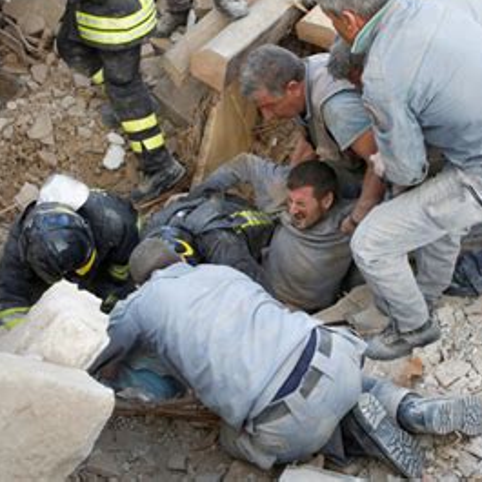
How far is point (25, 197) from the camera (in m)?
5.746
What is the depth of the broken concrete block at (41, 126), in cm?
591.4
